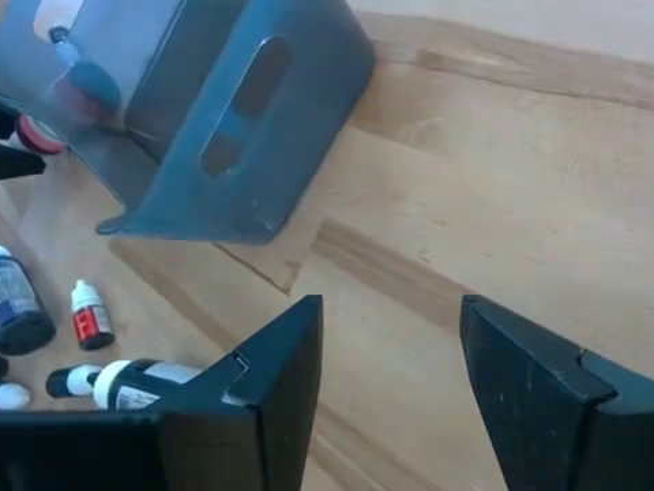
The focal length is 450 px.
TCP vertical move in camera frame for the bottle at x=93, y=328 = Down.
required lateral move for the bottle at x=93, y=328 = Left.
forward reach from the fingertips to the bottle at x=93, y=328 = 5 inches.
